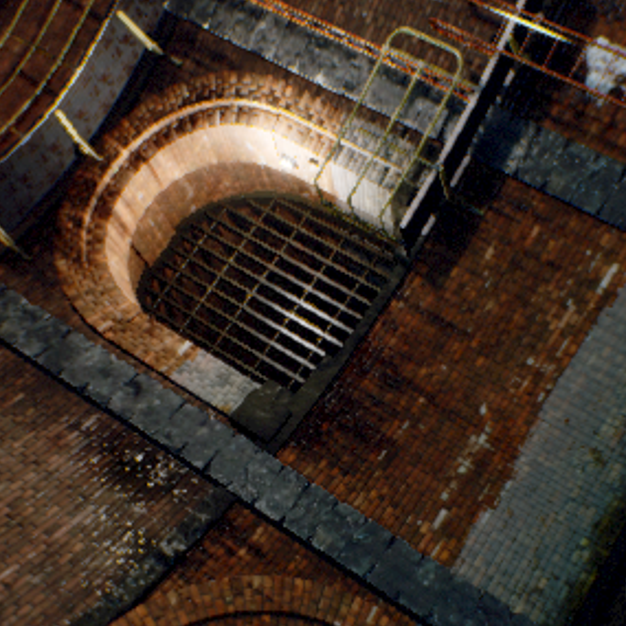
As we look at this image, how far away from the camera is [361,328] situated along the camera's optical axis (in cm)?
939

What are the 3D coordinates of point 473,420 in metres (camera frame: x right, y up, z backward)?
(2.04, -1.43, -8.76)

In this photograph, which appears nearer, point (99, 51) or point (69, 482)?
point (69, 482)

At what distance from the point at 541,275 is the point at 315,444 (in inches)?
144

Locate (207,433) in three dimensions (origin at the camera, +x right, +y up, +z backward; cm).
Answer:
(-128, -154, -850)

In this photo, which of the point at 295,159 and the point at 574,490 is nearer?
the point at 574,490

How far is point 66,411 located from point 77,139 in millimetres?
4229

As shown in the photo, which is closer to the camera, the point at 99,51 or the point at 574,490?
the point at 574,490

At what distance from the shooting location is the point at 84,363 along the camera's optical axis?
29.8ft

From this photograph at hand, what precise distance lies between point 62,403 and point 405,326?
4.52 metres

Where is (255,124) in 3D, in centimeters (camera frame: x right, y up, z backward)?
(-81, 259, -1087)

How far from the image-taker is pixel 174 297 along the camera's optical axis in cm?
1462

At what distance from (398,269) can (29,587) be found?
5.93m

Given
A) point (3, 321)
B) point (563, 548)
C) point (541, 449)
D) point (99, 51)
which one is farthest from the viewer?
point (99, 51)

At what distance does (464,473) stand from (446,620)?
75.1 inches

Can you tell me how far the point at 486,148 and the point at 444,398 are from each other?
3293mm

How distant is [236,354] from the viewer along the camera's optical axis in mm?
18285

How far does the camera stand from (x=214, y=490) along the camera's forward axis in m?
8.06

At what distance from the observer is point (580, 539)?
25.9ft

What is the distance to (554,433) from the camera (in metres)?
8.56

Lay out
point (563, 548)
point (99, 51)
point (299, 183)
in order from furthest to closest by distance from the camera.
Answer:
point (299, 183) > point (99, 51) > point (563, 548)

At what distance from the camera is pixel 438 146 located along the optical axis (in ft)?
32.8

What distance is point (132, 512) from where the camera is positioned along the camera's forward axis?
25.6 ft
